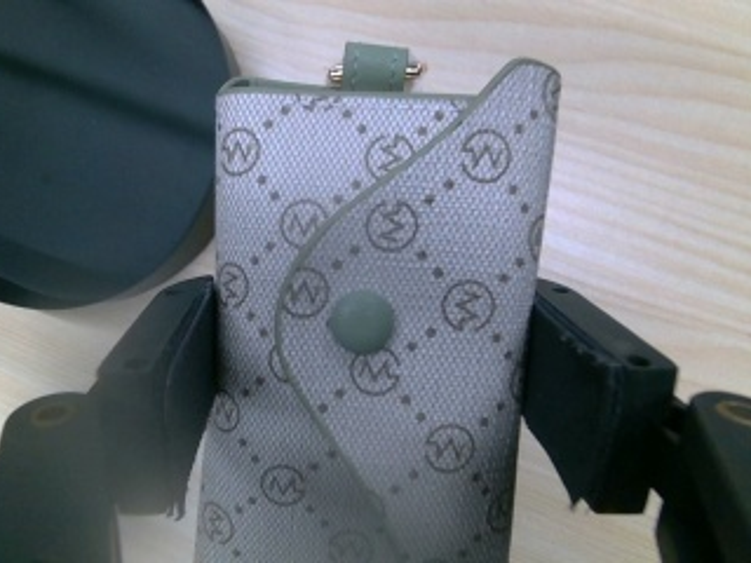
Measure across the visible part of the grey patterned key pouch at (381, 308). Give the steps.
True span: about 4.7 cm
Edges: (220, 302), (527, 315)
Span in pixels = sqrt((527 - 220)^2 + (315 - 302)^2) = 307 px
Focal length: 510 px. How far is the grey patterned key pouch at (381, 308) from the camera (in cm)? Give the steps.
Depth = focal length * true span / span in pixels = 510 * 4.7 / 307 = 7.8 cm
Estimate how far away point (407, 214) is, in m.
0.07
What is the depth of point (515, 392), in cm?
7.7
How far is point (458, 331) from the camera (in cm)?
7.4
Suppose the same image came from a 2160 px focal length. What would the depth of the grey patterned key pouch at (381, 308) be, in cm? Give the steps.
Depth = focal length * true span / span in pixels = 2160 * 4.7 / 307 = 33.1 cm
